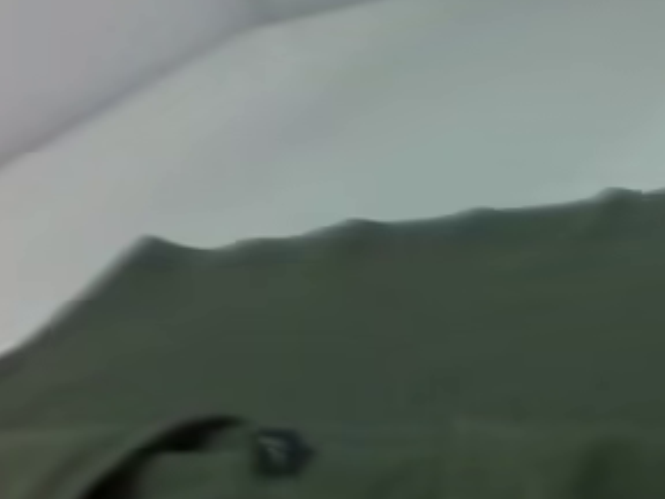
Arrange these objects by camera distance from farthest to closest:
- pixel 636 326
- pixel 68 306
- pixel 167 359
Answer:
pixel 68 306 > pixel 167 359 > pixel 636 326

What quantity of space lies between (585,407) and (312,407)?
0.364 ft

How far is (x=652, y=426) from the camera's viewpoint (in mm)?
400

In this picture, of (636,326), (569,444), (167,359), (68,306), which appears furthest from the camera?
(68,306)

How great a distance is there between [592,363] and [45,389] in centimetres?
26.3

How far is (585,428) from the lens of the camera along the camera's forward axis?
0.407 metres

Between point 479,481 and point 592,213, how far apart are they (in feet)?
0.707

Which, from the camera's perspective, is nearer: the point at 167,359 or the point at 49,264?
the point at 167,359

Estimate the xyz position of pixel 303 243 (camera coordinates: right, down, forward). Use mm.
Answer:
(-14, -3, 690)

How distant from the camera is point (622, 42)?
2.793 feet

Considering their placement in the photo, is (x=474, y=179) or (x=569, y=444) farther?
(x=474, y=179)

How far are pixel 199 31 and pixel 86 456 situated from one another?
882 millimetres

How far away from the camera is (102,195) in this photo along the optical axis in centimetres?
94.9

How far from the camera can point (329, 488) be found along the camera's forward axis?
1.420ft

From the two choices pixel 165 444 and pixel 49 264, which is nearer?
pixel 165 444

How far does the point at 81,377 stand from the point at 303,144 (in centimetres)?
31.4

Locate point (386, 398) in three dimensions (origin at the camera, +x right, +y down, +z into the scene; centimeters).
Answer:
(1.8, 5.2, 48.5)

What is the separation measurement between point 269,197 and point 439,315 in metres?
0.272

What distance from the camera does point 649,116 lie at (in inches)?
27.16

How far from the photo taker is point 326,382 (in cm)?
51.6

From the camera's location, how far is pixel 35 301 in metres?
0.759

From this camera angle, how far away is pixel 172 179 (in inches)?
36.35

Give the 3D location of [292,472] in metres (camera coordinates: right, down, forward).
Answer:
(-0.013, 0.072, 0.450)
